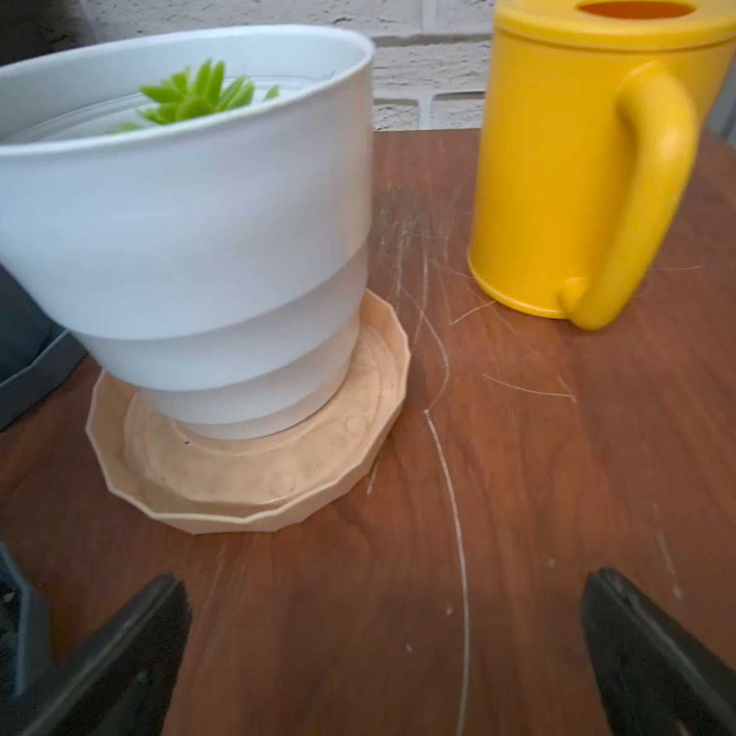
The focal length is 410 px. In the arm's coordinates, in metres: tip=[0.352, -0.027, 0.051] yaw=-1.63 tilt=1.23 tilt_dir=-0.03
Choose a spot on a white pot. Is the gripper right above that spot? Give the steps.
White pot: pixel (181, 238)
Where the gripper would land: (401, 644)
Error right in the picture ≈ -0.043 m
Error up in the picture ≈ 0.053 m
Picture right, in the arm's axes = (cos(yaw), sin(yaw)) = (cos(-1.63), sin(-1.63)) = (-0.059, -0.998)
Picture up, in the arm's axes = (-sin(yaw), cos(yaw)) = (0.998, -0.059)
Move = error right × picture right + error up × picture up = -0.043 × (-0.059, -0.998) + 0.053 × (0.998, -0.059) = (0.055, 0.040) m
Goal = tip + move = (0.352, -0.027) + (0.055, 0.040) = (0.407, 0.013) m
Distance to move = √(0.055² + 0.040²) = 0.068 m
Lined up (within 0.02 m)? 0.068 ≥ 0.02, so no
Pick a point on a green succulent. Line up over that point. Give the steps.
Green succulent: pixel (189, 98)
Where the gripper would land: (401, 644)
Error right in the picture ≈ -0.056 m
Error up in the picture ≈ 0.109 m
Picture right, in the arm's axes = (cos(yaw), sin(yaw)) = (cos(-1.63), sin(-1.63)) = (-0.059, -0.998)
Picture up, in the arm's axes = (-sin(yaw), cos(yaw)) = (0.998, -0.059)
Move = error right × picture right + error up × picture up = -0.056 × (-0.059, -0.998) + 0.109 × (0.998, -0.059) = (0.112, 0.049) m
Goal = tip + move = (0.352, -0.027) + (0.112, 0.049) = (0.464, 0.022) m
Distance to move = √(0.112² + 0.049²) = 0.122 m
Lined up before moving (within 0.02 m)? 0.122 ≥ 0.02, so no
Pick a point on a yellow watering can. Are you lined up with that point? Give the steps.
Yellow watering can: pixel (606, 75)
Where the gripper would land: (401, 644)
Error right in the picture ≈ 0.079 m
Error up in the picture ≈ 0.138 m
Picture right, in the arm's axes = (cos(yaw), sin(yaw)) = (cos(-1.63), sin(-1.63)) = (-0.059, -0.998)
Picture up, in the arm's axes = (-sin(yaw), cos(yaw)) = (0.998, -0.059)
Move = error right × picture right + error up × picture up = 0.079 × (-0.059, -0.998) + 0.138 × (0.998, -0.059) = (0.133, -0.087) m
Goal = tip + move = (0.352, -0.027) + (0.133, -0.087) = (0.485, -0.114) m
Distance to move = √(0.133² + (-0.087)²) = 0.159 m
Lined up (within 0.02 m)? 0.159 ≥ 0.02, so no
